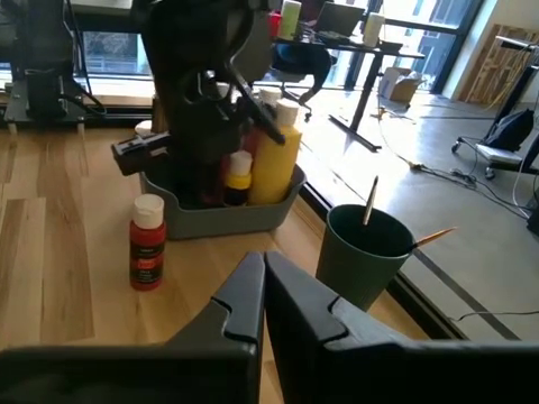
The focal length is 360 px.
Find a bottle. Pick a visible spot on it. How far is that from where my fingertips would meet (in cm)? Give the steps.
Where the fingertips would meet: at (269, 263), depth ≈ 10.9 cm
Bottle: at (148, 229), depth ≈ 33.0 cm
Ahead = object depth - fingertip depth = 33.0 - 10.9 = 22.1 cm
Right of the fingertips ≈ -8.8 cm
Down from the fingertips ≈ 0.7 cm
Total distance = sqrt(ahead^2 + right^2 + down^2) = sqrt(22.1^2 + (-8.8)^2 + 0.7^2) = 23.8 cm
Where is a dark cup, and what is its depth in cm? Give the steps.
Position in the image: (359, 276)
Edges: (326, 227), (394, 275)
Apparent size = sqrt((394 - 326)^2 + (275 - 227)^2) = 83 px
Actual size ≈ 7.4 cm
Depth = focal length * actual size / apparent size = 360 * 7.4 / 83 = 32.1 cm
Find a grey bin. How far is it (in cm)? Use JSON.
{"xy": [245, 219], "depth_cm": 45.2}
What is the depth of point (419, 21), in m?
4.246
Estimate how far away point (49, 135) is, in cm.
61.6
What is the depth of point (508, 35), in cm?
431.8
